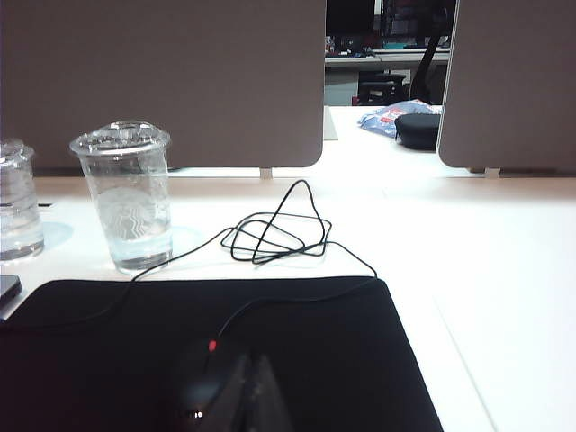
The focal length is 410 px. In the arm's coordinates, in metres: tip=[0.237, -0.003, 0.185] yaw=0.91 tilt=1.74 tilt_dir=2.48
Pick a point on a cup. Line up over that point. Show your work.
Cup: pixel (121, 155)
Going straight down, the gripper lands: below the image
Error right in the image ≈ -0.162 m
Error up in the image ≈ 0.309 m
Image right, in the arm's axes = (cos(yaw), sin(yaw)) = (cos(0.91), sin(0.91)) = (0.614, 0.790)
Image up, in the arm's axes = (-sin(yaw), cos(yaw)) = (-0.790, 0.614)
Move = error right × image right + error up × image up = -0.162 × (0.614, 0.790) + 0.309 × (-0.790, 0.614) = (-0.344, 0.062) m
New position = tip + move = (0.237, -0.003) + (-0.344, 0.062) = (-0.107, 0.059) m
Length of the move = √((-0.344)² + 0.062²) = 0.350 m
Lined up to begin with (within 0.02 m)? 0.350 ≥ 0.02, so no
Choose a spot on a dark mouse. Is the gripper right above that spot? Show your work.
Dark mouse: pixel (204, 382)
Going straight down, the gripper lands: below the image
Error right in the image ≈ -0.053 m
Error up in the image ≈ 0.137 m
Image right, in the arm's axes = (cos(yaw), sin(yaw)) = (cos(0.91), sin(0.91)) = (0.614, 0.790)
Image up, in the arm's axes = (-sin(yaw), cos(yaw)) = (-0.790, 0.614)
Move = error right × image right + error up × image up = -0.053 × (0.614, 0.790) + 0.137 × (-0.790, 0.614) = (-0.141, 0.042) m
New position = tip + move = (0.237, -0.003) + (-0.141, 0.042) = (0.096, 0.039) m
Length of the move = √((-0.141)² + 0.042²) = 0.147 m
Lined up (within 0.02 m)? 0.147 ≥ 0.02, so no
